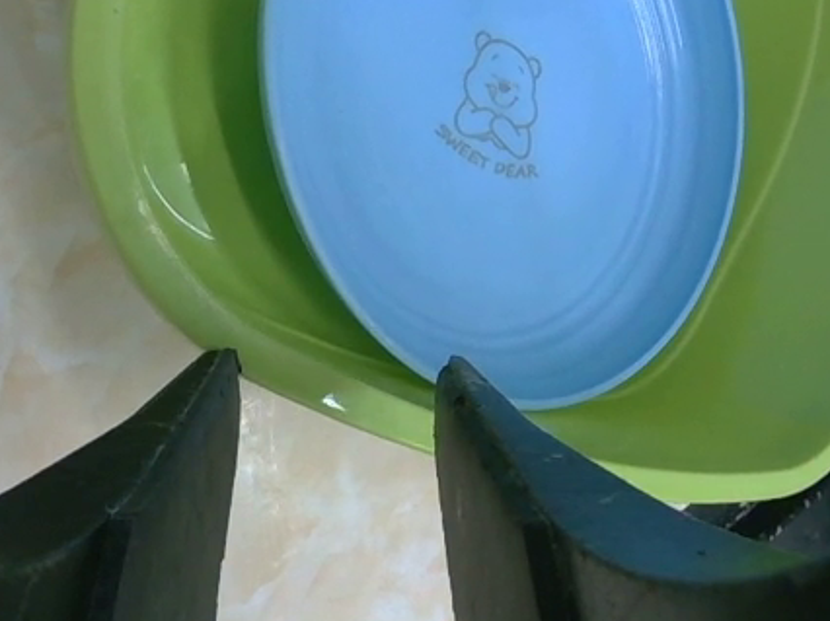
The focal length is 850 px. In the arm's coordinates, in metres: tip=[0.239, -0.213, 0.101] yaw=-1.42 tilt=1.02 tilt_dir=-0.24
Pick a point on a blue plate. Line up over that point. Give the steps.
Blue plate: at (501, 49)
Going straight down, the gripper lands at: (270, 369)
Error right in the picture ≈ 0.114 m
Error up in the picture ≈ 0.096 m
Picture right, in the arm's axes = (cos(yaw), sin(yaw)) = (cos(-1.42), sin(-1.42)) = (0.150, -0.989)
Picture up, in the arm's axes = (-sin(yaw), cos(yaw)) = (0.989, 0.150)
Move = error right * picture right + error up * picture up = 0.114 * (0.150, -0.989) + 0.096 * (0.989, 0.150) = (0.112, -0.098) m
New position = tip + move = (0.239, -0.213) + (0.112, -0.098) = (0.351, -0.311) m
Distance to move = sqrt(0.112^2 + (-0.098)^2) = 0.149 m
Lined up before moving (within 0.02 m)? 0.149 >= 0.02, so no
